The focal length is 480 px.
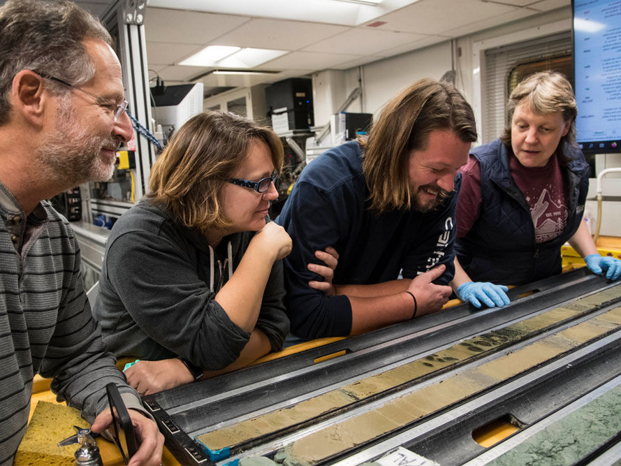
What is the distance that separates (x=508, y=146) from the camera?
206cm

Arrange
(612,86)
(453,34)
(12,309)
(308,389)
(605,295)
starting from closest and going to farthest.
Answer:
(12,309) → (308,389) → (605,295) → (612,86) → (453,34)

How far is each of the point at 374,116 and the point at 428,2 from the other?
2422 mm

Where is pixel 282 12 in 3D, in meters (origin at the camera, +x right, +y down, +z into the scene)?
(-0.22, -1.71, 3.71)

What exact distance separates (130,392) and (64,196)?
4.19 m

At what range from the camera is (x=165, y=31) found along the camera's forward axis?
155 inches

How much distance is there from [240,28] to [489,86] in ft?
7.97

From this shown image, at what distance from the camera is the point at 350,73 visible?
20.4 feet

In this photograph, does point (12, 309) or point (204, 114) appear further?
point (204, 114)

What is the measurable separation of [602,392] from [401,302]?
24.0 inches

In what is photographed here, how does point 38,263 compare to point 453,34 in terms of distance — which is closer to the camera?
point 38,263

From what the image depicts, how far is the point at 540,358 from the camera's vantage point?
46.8 inches

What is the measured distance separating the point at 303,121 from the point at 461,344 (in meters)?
5.50

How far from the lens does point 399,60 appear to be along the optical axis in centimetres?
554

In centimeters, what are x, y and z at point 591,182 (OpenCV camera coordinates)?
(193, -35, 329)

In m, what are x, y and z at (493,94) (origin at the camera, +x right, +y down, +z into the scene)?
(1.78, -1.34, 4.66)

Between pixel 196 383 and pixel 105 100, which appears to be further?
pixel 196 383

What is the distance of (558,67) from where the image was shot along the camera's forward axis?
415 cm

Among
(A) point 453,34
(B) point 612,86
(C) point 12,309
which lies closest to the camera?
(C) point 12,309

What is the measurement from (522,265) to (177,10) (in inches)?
114

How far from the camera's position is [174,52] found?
475 cm

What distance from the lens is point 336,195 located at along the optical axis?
145cm

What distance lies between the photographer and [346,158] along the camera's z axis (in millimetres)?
1539
